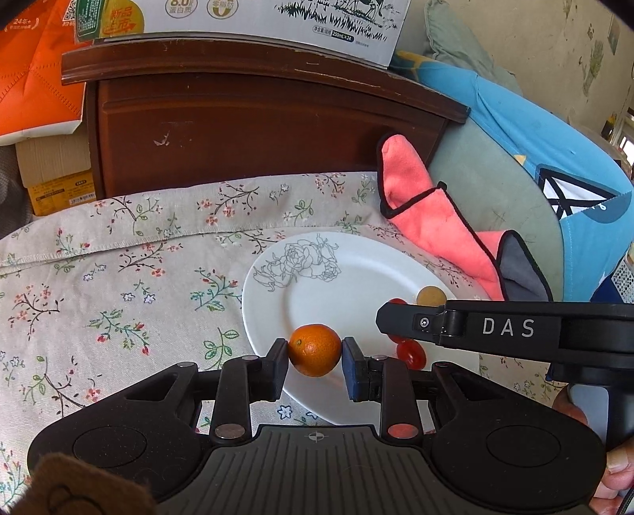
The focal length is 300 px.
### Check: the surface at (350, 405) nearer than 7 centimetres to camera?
No.

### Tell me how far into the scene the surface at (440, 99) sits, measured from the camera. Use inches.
Around 12 inches.

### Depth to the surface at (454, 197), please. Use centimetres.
Looks like 41 centimetres.

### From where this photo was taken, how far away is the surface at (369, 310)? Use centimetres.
24 centimetres.

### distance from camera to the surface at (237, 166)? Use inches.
Roughly 11 inches.

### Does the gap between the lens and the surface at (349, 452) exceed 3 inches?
No.

